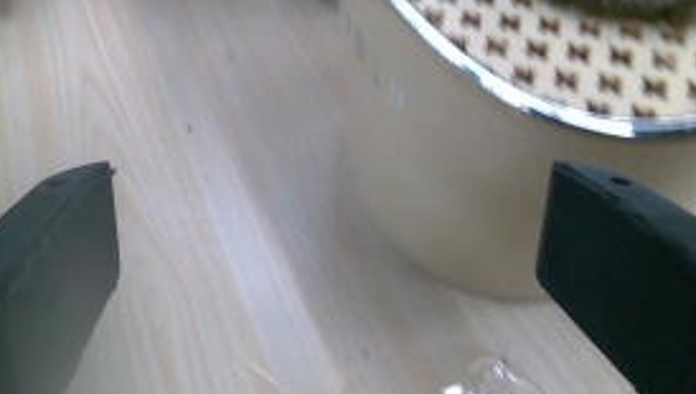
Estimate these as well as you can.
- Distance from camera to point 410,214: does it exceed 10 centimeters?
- yes
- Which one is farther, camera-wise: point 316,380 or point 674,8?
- point 316,380
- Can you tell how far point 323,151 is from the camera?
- 26.8 centimeters
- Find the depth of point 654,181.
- 12.4 centimeters
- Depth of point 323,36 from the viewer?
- 30.6 centimeters
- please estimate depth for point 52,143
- 26.5 centimeters
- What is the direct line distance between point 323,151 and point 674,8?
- 14.9 centimeters
